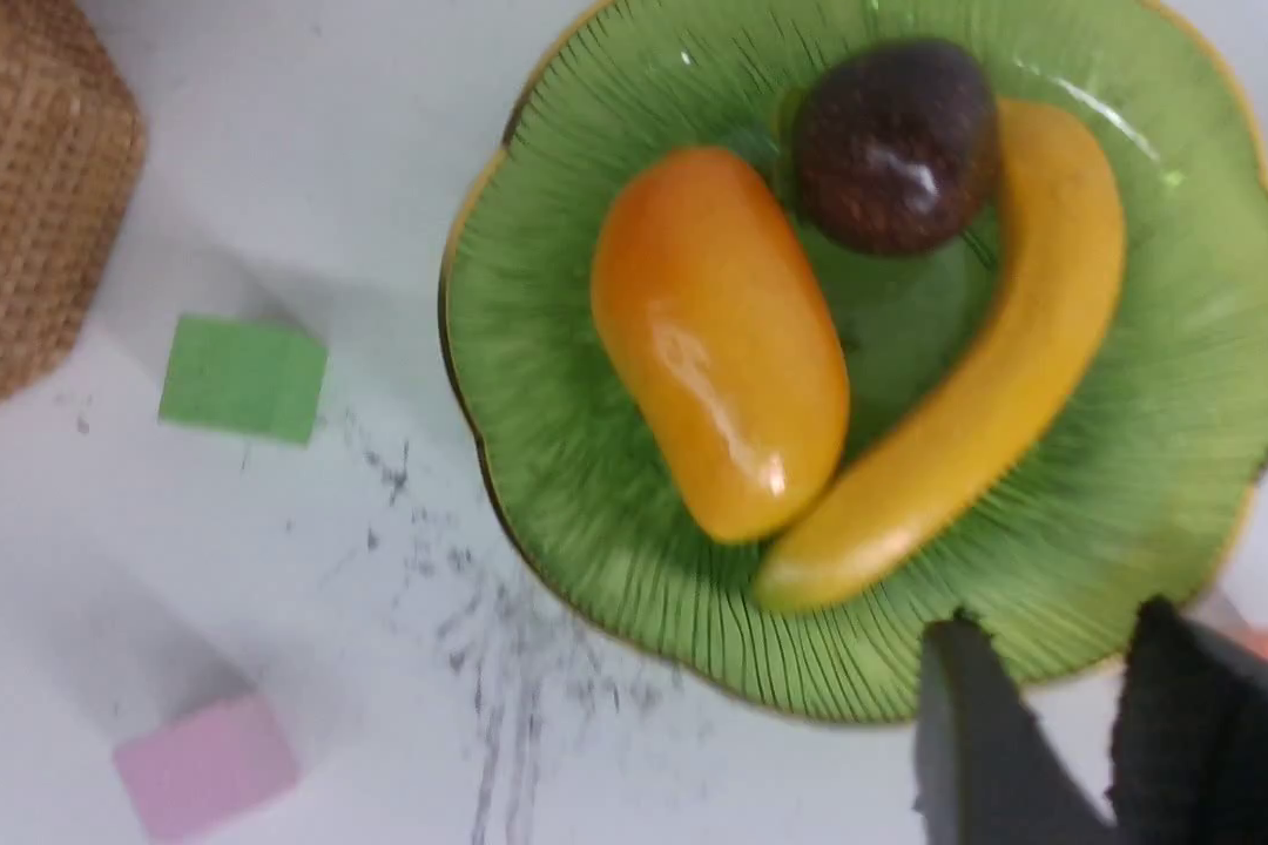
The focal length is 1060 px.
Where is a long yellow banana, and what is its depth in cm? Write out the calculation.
Location: (910, 485)
Opposite edges: (859, 593), (1094, 139)
Size in the image = sqrt((1094 - 859)**2 + (593 - 139)**2) = 511 px
True size ~ 14.8 cm
Depth = focal length * true size / size in the image = 1060 * 14.8 / 511 = 30.7 cm
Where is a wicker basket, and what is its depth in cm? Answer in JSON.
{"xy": [1, 119], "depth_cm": 28.8}
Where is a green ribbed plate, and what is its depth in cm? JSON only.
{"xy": [1103, 529], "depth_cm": 32.0}
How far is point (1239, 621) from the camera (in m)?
0.336
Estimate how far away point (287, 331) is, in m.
0.327
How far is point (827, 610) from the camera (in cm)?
32.0
